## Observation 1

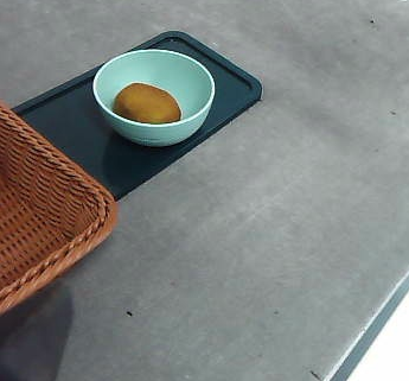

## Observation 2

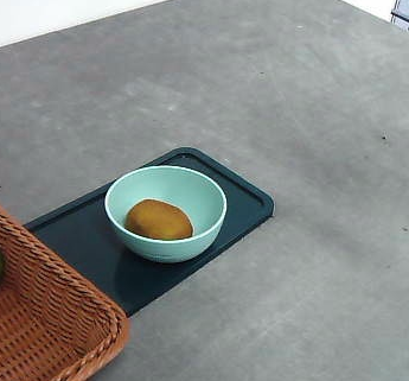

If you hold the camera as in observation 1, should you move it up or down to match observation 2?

Up

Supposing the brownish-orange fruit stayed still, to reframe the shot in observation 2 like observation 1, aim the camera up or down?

Down

